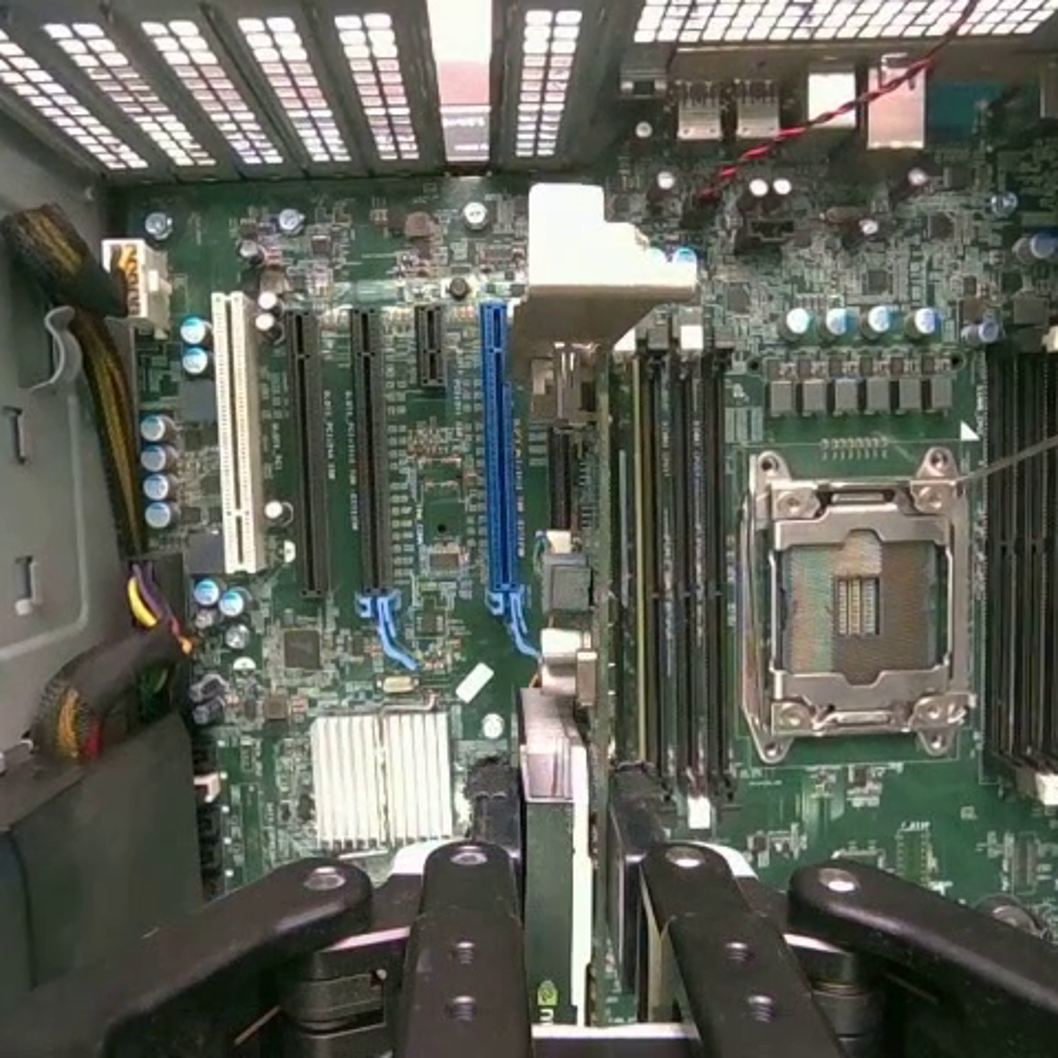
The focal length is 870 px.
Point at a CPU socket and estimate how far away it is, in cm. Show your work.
Location: (856, 567)
Endpoints: (851, 478), (859, 734)
Size in pixels = √((859 - 851)² + (734 - 478)²) = 256 px
True size ≈ 8.4 cm
Distance from the camera = focal length · true size / size in pixels = 870 · 8.4 / 256 = 28.5 cm
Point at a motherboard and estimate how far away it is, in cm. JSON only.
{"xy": [704, 556], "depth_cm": 28.2}
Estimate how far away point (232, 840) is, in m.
0.287
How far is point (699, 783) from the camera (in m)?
0.283
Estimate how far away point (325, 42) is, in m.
0.190
